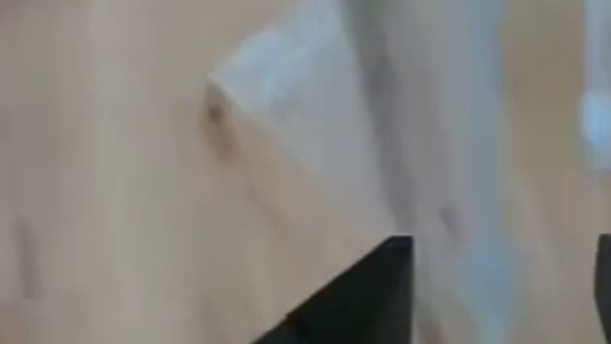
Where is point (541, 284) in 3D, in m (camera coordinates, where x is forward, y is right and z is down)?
(0.185, 0.070, 0.034)

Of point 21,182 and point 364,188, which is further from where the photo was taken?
point 21,182

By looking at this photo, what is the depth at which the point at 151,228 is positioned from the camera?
0.222 metres

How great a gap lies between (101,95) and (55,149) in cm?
2.3

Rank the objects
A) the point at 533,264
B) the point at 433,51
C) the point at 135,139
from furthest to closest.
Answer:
1. the point at 135,139
2. the point at 433,51
3. the point at 533,264

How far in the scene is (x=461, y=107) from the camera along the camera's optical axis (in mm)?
204

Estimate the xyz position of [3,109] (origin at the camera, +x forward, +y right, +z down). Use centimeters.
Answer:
(24.7, -10.1, -2.2)

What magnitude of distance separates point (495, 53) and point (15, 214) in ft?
0.544

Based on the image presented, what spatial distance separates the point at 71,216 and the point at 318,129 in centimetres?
8.5

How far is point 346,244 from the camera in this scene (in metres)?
0.204

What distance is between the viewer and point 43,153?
0.239 m

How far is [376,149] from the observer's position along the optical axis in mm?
208

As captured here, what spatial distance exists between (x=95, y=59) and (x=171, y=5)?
32 mm

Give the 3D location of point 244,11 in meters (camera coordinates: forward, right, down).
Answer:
(0.232, -0.020, -0.056)

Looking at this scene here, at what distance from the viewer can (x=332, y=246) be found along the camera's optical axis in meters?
0.205

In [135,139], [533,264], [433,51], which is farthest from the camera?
[135,139]

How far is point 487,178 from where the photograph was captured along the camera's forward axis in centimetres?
19.6

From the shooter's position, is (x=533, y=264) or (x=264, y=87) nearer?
(x=533, y=264)

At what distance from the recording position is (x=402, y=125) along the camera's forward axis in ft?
0.681

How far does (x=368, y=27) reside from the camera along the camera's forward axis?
0.717 ft

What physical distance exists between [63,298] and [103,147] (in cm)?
4.9

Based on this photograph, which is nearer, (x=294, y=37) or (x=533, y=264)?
(x=533, y=264)

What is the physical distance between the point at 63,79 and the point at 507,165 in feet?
0.508
